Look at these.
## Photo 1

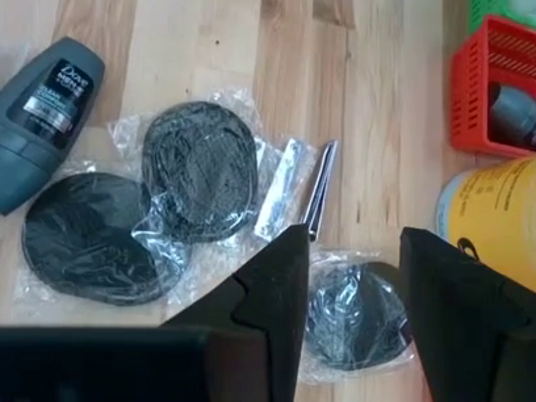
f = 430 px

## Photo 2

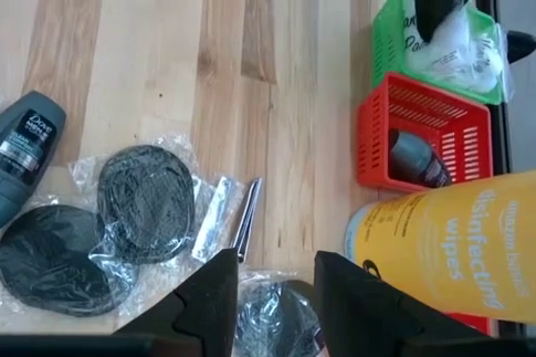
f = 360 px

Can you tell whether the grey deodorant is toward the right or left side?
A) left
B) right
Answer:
A) left
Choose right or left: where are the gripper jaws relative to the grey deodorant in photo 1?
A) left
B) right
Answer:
B) right
